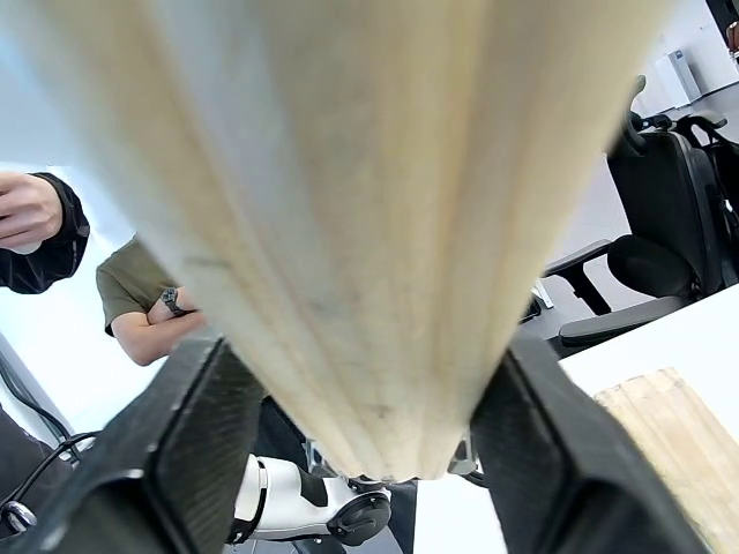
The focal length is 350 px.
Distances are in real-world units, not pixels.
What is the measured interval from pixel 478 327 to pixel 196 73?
0.163 feet

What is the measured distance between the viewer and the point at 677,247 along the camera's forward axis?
2.777ft

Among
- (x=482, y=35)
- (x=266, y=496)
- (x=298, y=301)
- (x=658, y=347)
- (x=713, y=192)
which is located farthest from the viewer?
(x=713, y=192)

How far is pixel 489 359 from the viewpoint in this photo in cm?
6.4

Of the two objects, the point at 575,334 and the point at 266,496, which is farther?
the point at 575,334

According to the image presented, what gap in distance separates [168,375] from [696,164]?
1.051 metres

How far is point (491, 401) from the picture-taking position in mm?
68

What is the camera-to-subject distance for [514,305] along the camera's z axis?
56mm

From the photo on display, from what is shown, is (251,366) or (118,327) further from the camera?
(118,327)

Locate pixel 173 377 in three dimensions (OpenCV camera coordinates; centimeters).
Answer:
(-3.4, 1.4, 6.2)

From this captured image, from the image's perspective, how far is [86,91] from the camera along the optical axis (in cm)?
3.6

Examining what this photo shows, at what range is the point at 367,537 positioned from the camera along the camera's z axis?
0.405 metres

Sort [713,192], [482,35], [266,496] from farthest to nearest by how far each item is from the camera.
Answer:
[713,192] > [266,496] > [482,35]

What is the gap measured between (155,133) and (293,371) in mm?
43

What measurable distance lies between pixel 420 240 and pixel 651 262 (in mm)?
1194

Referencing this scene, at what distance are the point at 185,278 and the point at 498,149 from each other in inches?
1.83

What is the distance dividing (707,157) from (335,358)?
3.442 feet

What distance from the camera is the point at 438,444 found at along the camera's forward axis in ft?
0.302

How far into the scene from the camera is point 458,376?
0.067 meters

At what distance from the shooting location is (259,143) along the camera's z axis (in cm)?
3.7

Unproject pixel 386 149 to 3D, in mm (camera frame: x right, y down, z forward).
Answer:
(2, -16, 37)

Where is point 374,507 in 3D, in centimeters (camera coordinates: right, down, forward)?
(1.0, 23.8, 40.0)

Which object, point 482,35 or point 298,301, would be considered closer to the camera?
point 482,35
